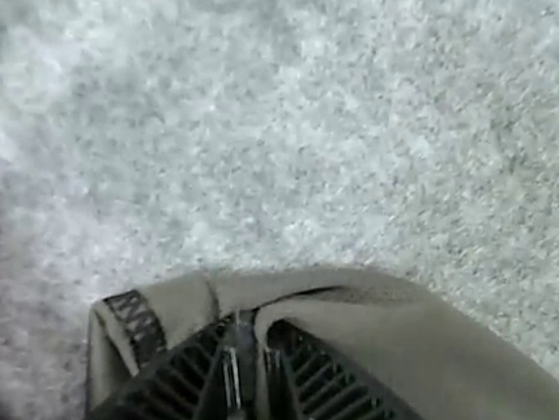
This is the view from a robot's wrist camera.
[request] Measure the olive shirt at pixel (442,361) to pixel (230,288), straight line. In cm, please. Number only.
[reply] 4.9
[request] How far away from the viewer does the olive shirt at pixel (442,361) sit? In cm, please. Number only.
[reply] 12.8
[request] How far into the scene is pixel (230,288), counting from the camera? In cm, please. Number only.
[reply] 12.2
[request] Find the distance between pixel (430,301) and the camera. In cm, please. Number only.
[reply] 13.1
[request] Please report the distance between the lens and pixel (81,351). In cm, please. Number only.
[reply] 12.0
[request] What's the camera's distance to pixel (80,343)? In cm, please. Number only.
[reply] 12.0
